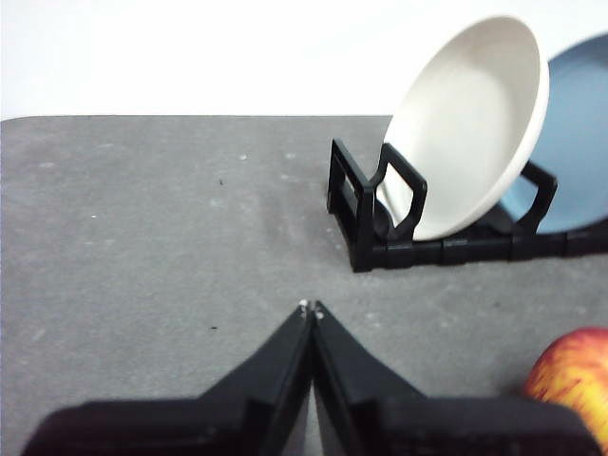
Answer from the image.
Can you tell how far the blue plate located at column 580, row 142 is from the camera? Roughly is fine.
It's about 415 millimetres away.
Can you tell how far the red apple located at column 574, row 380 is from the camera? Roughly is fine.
It's about 192 millimetres away.
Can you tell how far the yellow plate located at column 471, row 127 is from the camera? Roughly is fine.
It's about 395 millimetres away.
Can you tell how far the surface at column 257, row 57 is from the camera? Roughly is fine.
It's about 722 millimetres away.
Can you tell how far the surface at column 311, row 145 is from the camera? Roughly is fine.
It's about 639 millimetres away.
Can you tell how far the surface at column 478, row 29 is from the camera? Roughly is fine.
It's about 388 millimetres away.
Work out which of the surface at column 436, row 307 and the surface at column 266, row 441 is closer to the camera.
The nearer one is the surface at column 266, row 441.
